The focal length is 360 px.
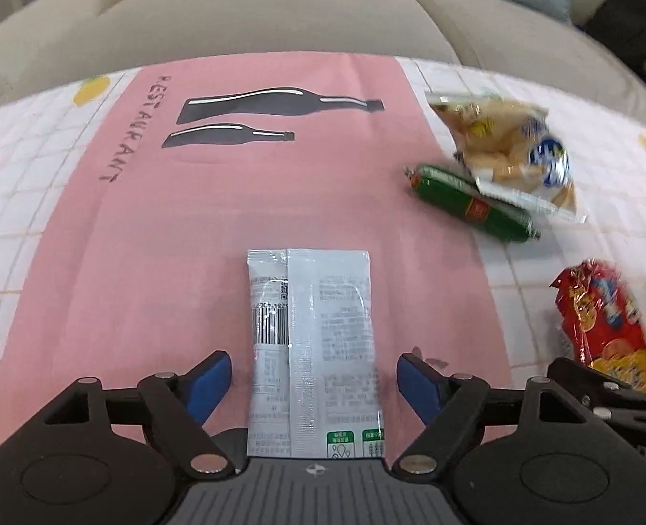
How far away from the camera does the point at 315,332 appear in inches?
6.67

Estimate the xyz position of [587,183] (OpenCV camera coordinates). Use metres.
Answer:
(0.253, -0.078, 0.263)

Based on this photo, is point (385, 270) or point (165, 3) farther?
point (165, 3)

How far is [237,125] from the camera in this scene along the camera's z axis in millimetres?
262

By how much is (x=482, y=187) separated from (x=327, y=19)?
382 millimetres

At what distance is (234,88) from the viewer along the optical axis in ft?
0.971

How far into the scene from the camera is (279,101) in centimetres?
28.4

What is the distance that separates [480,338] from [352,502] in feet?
0.490

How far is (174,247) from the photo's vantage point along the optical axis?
0.640 ft

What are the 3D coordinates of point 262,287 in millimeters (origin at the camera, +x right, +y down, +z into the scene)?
(-31, 13, 180)

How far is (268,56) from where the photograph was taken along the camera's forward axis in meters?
0.341

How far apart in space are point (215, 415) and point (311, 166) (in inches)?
6.68

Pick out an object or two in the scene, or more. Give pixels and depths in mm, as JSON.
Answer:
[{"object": "counter", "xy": [132, 262], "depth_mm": 187}, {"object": "silver packet", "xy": [313, 333], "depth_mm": 169}]

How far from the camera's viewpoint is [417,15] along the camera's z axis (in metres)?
0.477

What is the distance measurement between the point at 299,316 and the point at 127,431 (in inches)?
4.02

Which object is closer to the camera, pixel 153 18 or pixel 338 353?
pixel 338 353

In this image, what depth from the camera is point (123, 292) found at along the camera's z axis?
0.177 metres

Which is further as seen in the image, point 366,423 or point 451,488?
point 366,423
